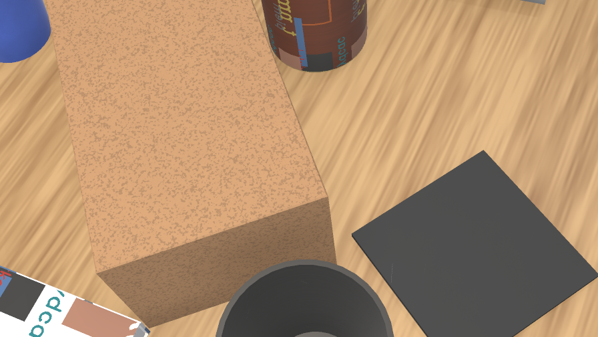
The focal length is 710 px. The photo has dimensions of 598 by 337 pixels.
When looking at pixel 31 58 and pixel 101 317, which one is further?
pixel 31 58

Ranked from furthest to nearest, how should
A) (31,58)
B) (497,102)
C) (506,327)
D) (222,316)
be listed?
(31,58)
(497,102)
(506,327)
(222,316)

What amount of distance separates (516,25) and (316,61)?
0.15 metres

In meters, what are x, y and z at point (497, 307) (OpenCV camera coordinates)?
(0.118, 0.082, 0.420)

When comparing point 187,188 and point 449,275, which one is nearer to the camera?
point 187,188

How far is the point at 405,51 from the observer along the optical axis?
0.52 metres

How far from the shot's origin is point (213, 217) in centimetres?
36.2

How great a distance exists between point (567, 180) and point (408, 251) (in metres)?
0.12

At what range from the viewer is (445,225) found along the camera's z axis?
0.45m

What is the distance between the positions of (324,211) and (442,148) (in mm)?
139

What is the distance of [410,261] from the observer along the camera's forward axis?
1.440ft

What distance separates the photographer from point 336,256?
45.0 centimetres

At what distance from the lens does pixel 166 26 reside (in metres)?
0.43

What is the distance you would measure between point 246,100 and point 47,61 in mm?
232

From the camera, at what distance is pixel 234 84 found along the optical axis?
1.318 ft

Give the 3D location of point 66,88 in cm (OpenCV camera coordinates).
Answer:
(-13.5, -4.6, 41.2)

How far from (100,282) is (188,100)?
0.14 metres

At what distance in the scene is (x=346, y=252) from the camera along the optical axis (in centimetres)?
45.0

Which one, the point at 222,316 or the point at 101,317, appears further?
the point at 101,317

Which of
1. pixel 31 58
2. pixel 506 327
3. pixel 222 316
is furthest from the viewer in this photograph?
pixel 31 58

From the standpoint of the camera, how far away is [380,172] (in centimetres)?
47.6

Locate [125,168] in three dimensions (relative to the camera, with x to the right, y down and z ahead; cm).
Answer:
(-9.4, 0.0, 38.1)

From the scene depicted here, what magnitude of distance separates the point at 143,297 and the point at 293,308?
3.33 inches
